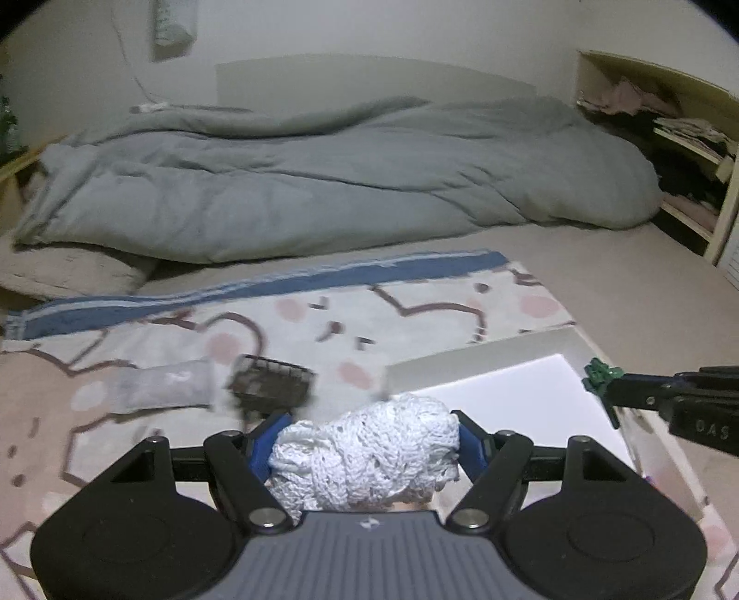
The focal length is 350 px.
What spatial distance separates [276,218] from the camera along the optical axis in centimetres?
58.3

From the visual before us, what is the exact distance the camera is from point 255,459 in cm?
10.8

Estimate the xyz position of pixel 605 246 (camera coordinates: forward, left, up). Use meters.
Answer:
(0.723, -0.616, 0.238)

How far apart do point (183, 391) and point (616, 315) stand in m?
0.696

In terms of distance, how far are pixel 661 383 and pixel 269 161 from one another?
0.730m

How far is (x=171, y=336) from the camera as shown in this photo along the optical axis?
0.420 m

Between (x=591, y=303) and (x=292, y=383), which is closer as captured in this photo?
(x=292, y=383)

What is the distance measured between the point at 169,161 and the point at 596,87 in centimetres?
162.2

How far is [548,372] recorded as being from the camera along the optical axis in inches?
15.97

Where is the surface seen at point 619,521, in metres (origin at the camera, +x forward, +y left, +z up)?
(0.048, -0.051, -0.037)

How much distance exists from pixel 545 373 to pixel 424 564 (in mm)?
419

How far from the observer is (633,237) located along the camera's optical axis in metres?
0.787

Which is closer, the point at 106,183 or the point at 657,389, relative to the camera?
the point at 657,389

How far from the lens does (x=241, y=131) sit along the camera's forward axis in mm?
692

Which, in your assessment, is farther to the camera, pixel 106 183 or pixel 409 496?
pixel 106 183

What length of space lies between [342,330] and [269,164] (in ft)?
1.407

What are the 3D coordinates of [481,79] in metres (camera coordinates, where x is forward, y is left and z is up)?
(0.935, -0.403, 0.928)

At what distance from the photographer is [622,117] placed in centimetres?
83.5

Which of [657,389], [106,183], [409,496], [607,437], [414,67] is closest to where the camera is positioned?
[409,496]

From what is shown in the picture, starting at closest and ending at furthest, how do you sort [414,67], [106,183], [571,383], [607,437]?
[607,437]
[571,383]
[106,183]
[414,67]

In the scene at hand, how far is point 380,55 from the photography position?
2.710ft

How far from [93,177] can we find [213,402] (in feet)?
1.642

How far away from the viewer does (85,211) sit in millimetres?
413
